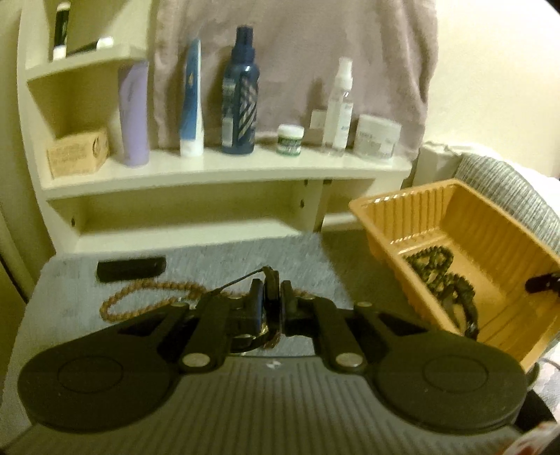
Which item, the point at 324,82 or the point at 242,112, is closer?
the point at 242,112

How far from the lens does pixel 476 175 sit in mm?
326

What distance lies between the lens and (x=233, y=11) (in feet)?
0.736

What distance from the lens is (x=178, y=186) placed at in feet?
1.115

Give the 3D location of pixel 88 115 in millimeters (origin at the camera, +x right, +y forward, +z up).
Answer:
(-234, 247, 134)

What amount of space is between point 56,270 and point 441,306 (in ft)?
1.416

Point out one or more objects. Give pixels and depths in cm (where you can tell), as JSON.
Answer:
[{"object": "grey mat", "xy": [216, 259], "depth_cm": 27.7}, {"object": "small black bar", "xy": [131, 268], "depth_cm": 23.1}, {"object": "mauve towel", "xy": [298, 59], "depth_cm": 27.9}, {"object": "black watch", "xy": [269, 314]}, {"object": "cream shelf", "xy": [224, 171], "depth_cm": 25.3}]

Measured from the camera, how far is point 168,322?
0.250 ft

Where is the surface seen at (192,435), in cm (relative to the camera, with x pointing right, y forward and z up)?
(-1.5, 3.5, -4.0)

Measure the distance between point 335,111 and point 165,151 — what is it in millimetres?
214

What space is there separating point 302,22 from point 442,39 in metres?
0.334

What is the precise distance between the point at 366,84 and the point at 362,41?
0.065 meters

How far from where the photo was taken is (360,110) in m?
0.340

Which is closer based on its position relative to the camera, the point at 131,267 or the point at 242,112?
the point at 131,267

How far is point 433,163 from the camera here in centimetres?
43.9

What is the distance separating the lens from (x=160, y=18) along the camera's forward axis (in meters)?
0.204

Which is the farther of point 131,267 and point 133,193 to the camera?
point 133,193

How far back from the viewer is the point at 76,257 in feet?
0.797
